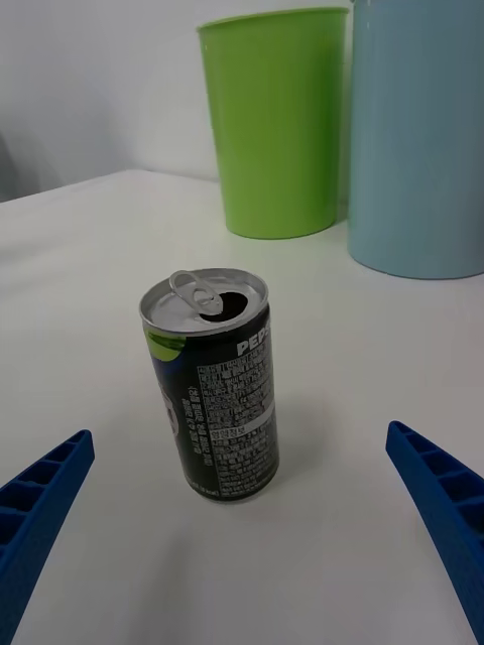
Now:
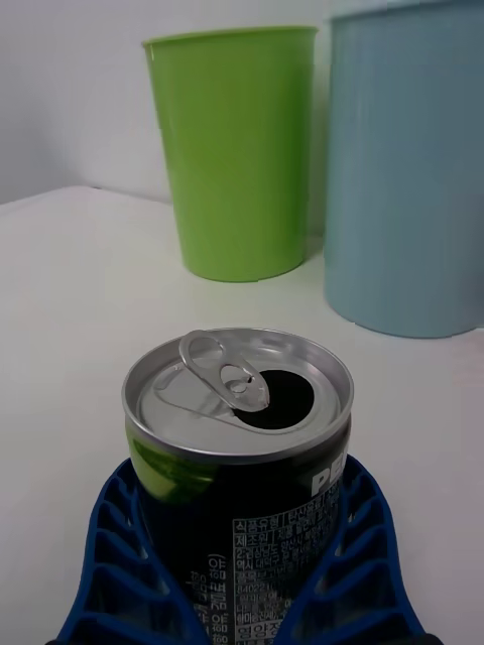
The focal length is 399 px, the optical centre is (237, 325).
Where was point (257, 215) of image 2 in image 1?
[290, 178]
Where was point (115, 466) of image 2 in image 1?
hidden
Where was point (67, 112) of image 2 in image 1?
[129, 102]
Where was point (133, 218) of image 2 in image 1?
[184, 194]
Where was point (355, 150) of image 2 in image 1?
[369, 111]
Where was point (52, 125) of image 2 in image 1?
[116, 114]
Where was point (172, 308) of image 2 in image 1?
[214, 258]
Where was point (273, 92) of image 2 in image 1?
[305, 67]
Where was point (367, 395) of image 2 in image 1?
[372, 317]
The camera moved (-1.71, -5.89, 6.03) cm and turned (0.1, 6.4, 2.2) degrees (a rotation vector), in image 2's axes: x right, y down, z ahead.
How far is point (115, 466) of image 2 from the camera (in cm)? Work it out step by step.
Match in image 1: hidden, so can't triangulate
Depth by eye ≈ 24.4 cm
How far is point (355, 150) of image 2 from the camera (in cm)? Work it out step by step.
Match in image 1: (369, 111)
Lens distortion: small
Without the rotation = (369, 111) rotated by (-0.1, -6.4, -2.2) degrees = (313, 114)
Shift in x = 313 - 355 = -42 px
Pixels from centre = 313 - 237 = 76 px
Depth = (focal length * move right - pixels from centre * move ahead) / shift = (399 * (-1.71) - 76 * 6.03) / (-42) = (-682.29 - 458.28) / (-42) = -1140.57 / (-42) = 27.2 cm
